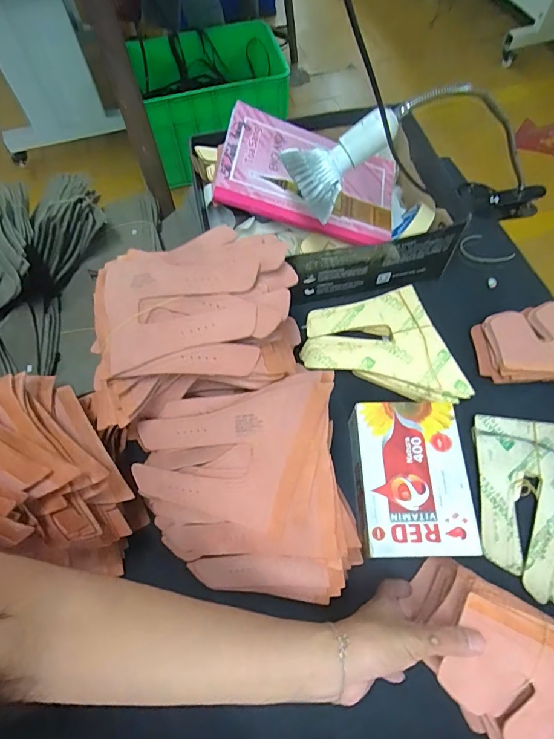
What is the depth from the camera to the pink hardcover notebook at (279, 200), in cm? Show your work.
Edges: (222, 150), (391, 203)
Real size across the view ≈ 25.2 cm
Apparent size = √((391 − 222)² + (203 − 150)²) = 177 px
Focal length ≈ 410 px
Distance = focal length × real size / apparent size = 410 × 25.2 / 177 = 58.4 cm
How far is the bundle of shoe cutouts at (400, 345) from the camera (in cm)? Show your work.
Edges: (305, 342), (474, 393)
Real size across the view ≈ 23.1 cm
Apparent size = √((474 − 305)² + (393 − 342)²) = 177 px
Distance = focal length × real size / apparent size = 410 × 23.1 / 177 = 53.5 cm
